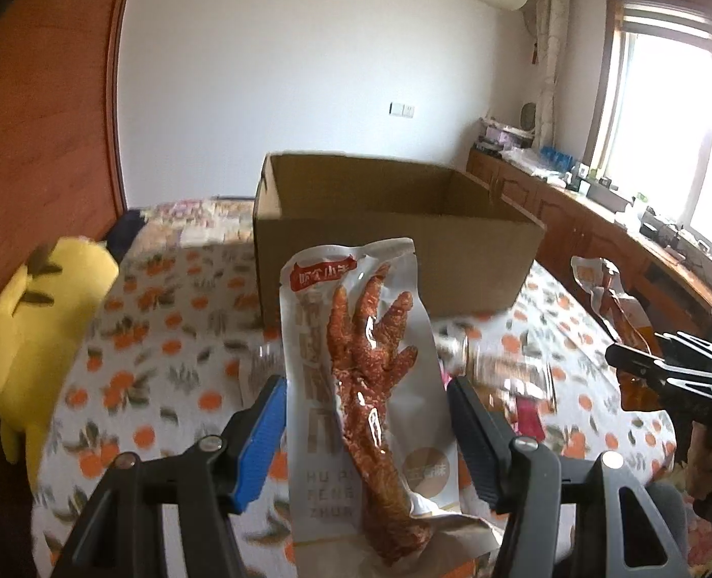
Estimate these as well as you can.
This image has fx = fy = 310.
Which one's nearer, point column 393, row 539 or the orange-print bedspread at pixel column 133, row 371? Answer in JSON. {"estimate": "point column 393, row 539"}
Which sits in front relative to the camera, the open cardboard box at pixel column 467, row 256 or the white chicken-foot packet at pixel column 368, row 407? Answer in JSON. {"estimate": "white chicken-foot packet"}
Distance from camera to point column 359, row 424: does it exceed 5 cm? Answer in JSON. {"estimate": true}
Which sits further from the lens, point column 213, row 96 or point column 235, row 359? Answer in JSON. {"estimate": "point column 213, row 96"}
Is point column 378, row 464 more in the foreground than point column 260, row 130? Answer in JSON. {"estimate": true}
What distance is point column 400, row 497 from the camera at (centimetres)? Answer in JSON. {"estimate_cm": 8.3}
